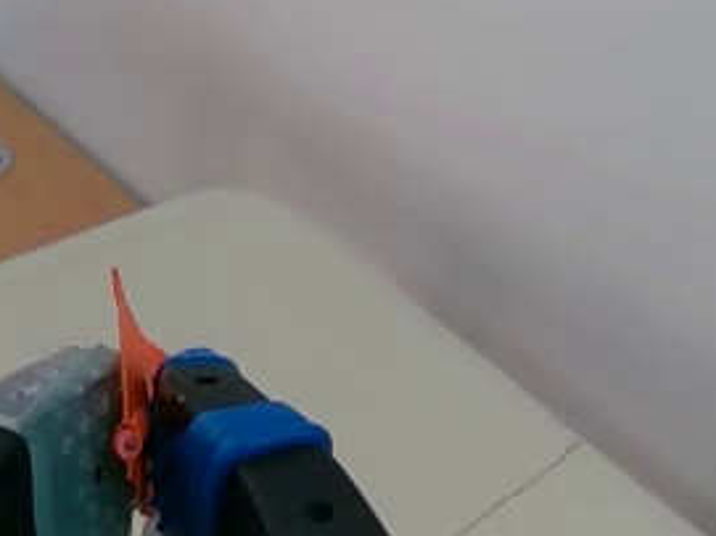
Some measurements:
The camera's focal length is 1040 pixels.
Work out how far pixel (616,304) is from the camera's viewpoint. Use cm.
Around 69.0 cm
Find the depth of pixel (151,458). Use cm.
Around 12.3 cm
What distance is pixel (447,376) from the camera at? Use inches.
Around 22.6 in
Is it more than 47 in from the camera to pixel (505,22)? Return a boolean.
False
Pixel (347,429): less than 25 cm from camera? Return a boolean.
False
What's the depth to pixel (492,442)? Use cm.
Around 54.2 cm
